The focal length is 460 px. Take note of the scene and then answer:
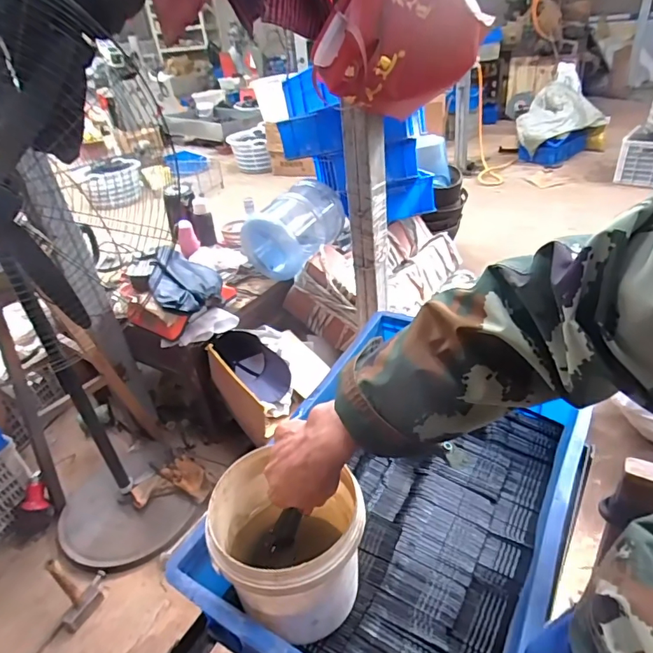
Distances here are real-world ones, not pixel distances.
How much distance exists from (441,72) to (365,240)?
1.563 ft

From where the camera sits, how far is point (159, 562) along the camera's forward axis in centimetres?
136.4

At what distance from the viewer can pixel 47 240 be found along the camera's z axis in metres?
1.37

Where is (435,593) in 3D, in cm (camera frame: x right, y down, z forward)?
(12.9, 31.5, 54.9)

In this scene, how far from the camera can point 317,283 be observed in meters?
1.76

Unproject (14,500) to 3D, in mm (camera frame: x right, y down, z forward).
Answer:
(-1009, 563, 1503)

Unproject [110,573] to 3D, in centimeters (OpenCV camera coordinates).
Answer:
(-63.0, 72.0, 135.5)

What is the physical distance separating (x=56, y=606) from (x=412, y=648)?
1211 mm

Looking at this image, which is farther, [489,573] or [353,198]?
[353,198]

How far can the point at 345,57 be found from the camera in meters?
1.04

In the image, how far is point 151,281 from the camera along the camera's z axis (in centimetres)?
155.4

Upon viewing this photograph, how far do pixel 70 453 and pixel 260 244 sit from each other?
3.638 ft

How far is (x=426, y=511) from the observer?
2.062 feet

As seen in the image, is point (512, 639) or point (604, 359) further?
point (512, 639)

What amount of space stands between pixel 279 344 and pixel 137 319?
1.676ft

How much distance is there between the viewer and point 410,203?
77.58 inches

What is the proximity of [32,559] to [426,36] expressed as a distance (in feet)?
5.90

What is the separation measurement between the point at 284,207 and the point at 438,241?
0.75m

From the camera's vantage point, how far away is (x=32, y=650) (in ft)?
3.96

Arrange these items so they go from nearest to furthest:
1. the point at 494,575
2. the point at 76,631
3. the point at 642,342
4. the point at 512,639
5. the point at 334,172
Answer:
1. the point at 642,342
2. the point at 512,639
3. the point at 494,575
4. the point at 76,631
5. the point at 334,172

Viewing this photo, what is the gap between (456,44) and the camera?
1.02m

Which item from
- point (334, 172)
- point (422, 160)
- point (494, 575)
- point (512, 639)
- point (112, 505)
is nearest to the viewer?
point (512, 639)
